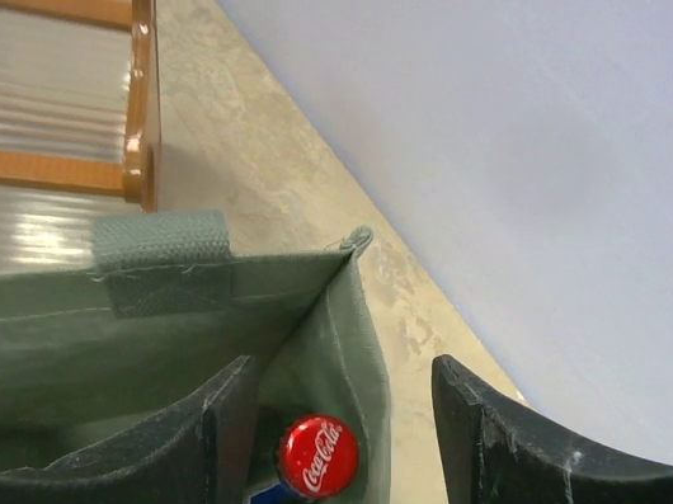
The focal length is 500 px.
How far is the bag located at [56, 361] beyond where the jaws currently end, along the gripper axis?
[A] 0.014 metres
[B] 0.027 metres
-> B
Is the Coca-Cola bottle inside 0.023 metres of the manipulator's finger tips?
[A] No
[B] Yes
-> A
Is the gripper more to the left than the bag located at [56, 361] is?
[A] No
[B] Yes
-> A
